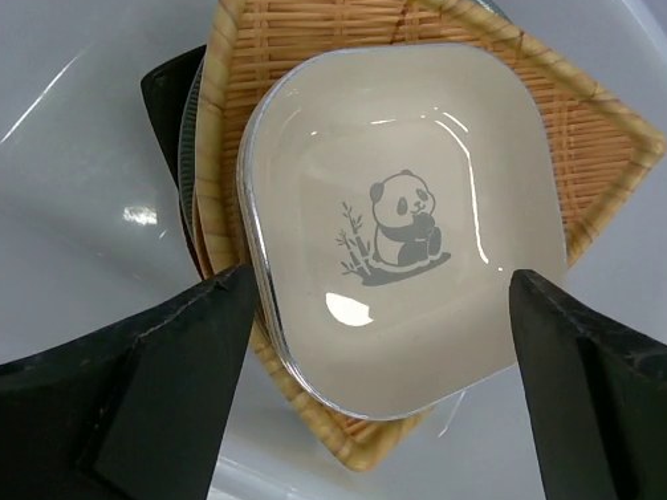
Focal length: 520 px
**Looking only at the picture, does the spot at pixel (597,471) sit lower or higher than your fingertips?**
In the picture, the spot at pixel (597,471) appears lower than the fingertips.

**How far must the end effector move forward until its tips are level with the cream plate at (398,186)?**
8.2cm or so.

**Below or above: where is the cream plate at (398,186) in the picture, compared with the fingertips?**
In the picture, the cream plate at (398,186) is above the fingertips.

